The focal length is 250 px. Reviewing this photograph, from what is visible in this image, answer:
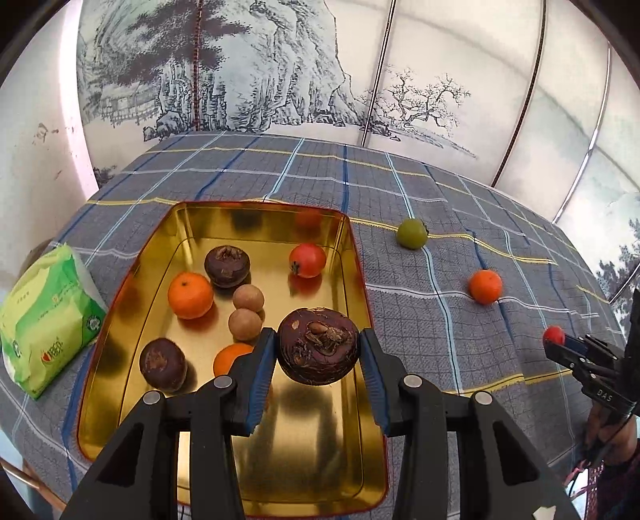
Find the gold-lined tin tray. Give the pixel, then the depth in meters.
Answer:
[319,427], 0.145 meters

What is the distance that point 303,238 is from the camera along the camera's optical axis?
25.6 cm

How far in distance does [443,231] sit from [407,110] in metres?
0.471

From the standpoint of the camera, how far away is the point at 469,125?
1.824ft

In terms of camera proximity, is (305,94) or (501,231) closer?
(501,231)

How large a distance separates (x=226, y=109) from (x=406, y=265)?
638 mm

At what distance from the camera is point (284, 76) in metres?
0.494

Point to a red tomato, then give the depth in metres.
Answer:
(307, 260), 0.215 metres

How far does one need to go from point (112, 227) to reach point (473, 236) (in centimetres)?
52.8

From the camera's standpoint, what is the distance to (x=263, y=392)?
80 mm

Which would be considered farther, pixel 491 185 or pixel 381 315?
pixel 491 185

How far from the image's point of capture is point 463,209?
16.05 inches

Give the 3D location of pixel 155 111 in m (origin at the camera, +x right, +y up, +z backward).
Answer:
(-0.488, 0.481, -0.496)

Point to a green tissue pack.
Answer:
(48, 316)

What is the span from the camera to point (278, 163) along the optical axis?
16.17 inches

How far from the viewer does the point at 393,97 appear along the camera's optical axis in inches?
21.45

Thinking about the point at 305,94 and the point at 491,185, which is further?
the point at 491,185

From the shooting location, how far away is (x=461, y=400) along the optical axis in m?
0.065

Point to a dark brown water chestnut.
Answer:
(318,345)

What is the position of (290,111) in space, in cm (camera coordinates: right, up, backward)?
(-7.8, 44.4, -57.5)
